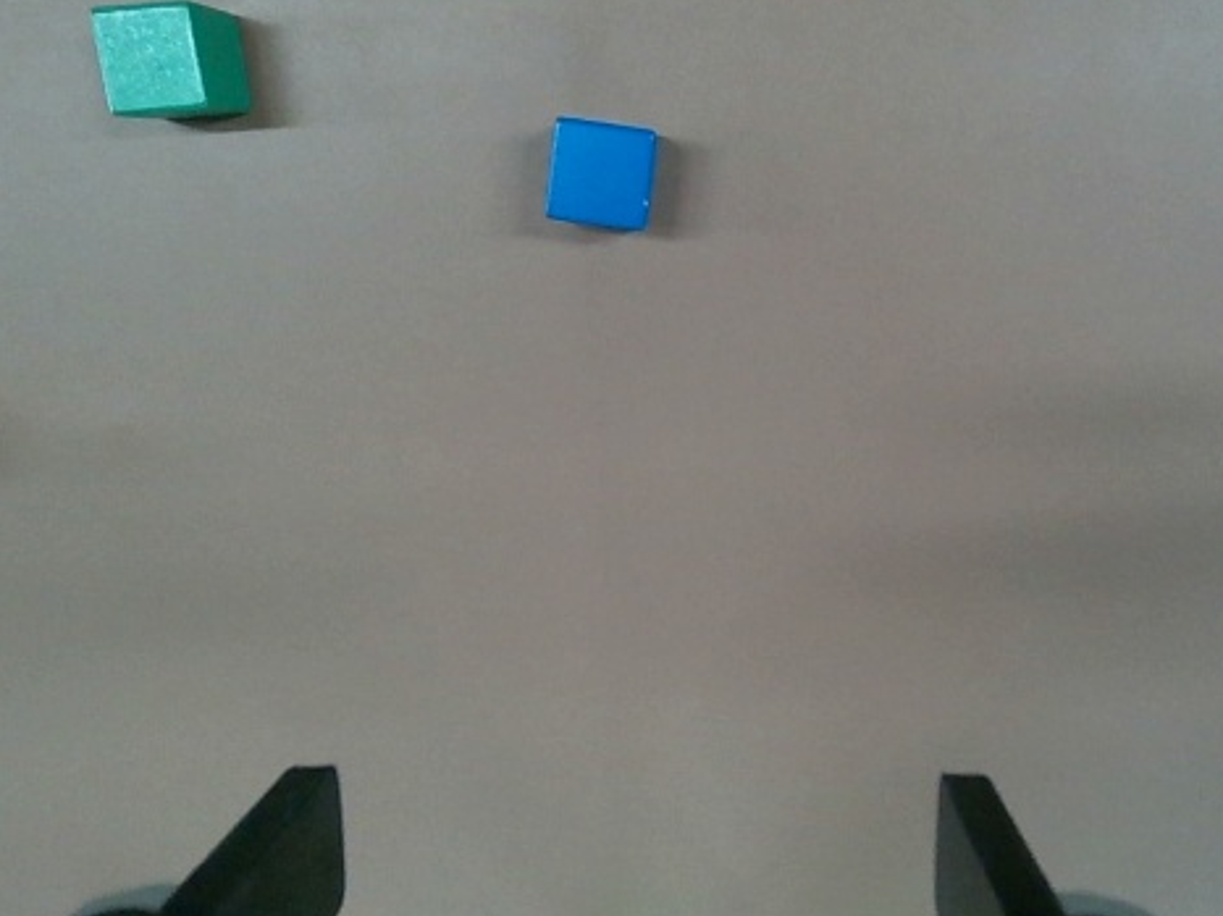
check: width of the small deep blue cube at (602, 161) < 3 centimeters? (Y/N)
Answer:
N
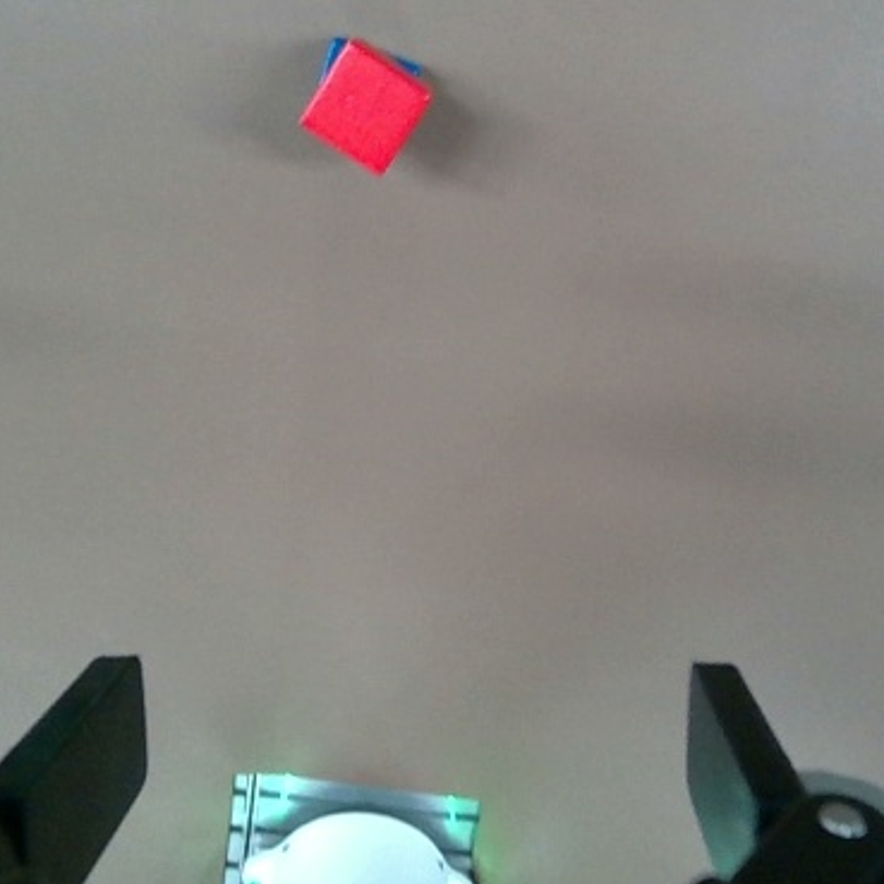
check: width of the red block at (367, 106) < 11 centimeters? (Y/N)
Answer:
Y
